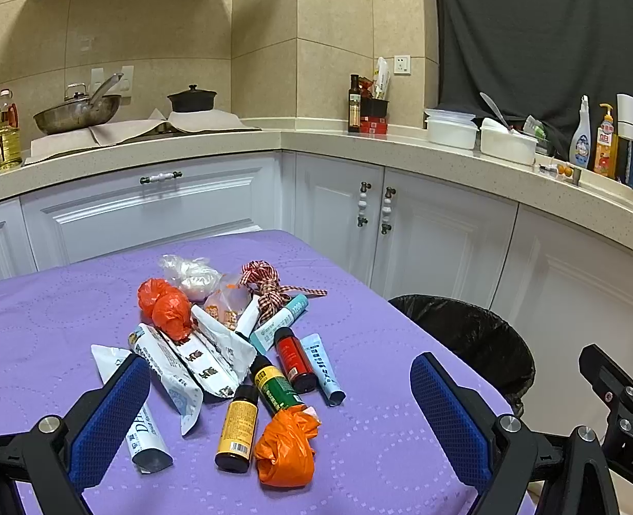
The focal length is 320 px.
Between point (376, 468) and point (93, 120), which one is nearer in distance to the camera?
point (376, 468)

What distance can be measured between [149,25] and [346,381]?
150.2 cm

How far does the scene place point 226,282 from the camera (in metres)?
0.325

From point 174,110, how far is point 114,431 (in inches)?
46.04

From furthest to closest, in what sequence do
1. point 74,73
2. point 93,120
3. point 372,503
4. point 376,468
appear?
point 74,73, point 93,120, point 376,468, point 372,503

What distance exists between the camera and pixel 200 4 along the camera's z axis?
105.7cm

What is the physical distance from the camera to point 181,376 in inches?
8.21

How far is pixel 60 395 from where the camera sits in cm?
19.5

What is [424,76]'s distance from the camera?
1.097 m

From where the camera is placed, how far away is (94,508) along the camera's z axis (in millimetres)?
117

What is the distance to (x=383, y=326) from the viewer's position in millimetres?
342

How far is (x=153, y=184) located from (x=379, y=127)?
93.3 centimetres

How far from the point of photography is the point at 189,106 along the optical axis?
3.192 ft

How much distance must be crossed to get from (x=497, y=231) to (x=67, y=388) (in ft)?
2.392

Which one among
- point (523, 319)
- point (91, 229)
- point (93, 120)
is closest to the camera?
point (523, 319)

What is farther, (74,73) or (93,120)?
(74,73)

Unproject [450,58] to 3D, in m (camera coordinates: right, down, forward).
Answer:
(0.585, -0.830, 1.054)

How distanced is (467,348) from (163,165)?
0.835 metres

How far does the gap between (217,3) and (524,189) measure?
1.505m

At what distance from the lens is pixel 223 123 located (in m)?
0.962

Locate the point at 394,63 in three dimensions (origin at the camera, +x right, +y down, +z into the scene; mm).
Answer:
(360, -840, 1168)

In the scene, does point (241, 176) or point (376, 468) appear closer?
point (376, 468)

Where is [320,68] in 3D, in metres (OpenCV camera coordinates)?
(0.033, -0.726, 1.064)
